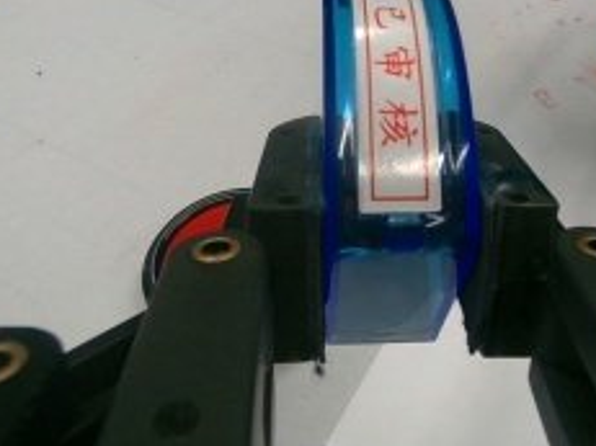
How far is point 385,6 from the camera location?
9.8 cm

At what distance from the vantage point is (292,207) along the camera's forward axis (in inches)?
3.19

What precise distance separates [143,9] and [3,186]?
147 millimetres

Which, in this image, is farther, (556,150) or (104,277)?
(556,150)

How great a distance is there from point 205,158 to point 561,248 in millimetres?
200

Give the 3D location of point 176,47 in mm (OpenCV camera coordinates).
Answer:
(-66, -97, 312)

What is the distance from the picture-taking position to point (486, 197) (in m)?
0.08

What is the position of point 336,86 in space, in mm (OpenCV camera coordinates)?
(7, -23, 94)

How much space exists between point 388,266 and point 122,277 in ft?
0.49

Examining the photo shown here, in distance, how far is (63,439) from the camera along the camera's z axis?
0.06 m

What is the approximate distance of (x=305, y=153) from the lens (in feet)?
0.32

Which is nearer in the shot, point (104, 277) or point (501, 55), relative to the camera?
point (104, 277)

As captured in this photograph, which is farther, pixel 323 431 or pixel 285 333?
pixel 323 431

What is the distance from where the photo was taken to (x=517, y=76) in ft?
0.92

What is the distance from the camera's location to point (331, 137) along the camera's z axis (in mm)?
92

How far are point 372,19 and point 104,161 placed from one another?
18.9 centimetres

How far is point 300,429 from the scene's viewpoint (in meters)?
0.18
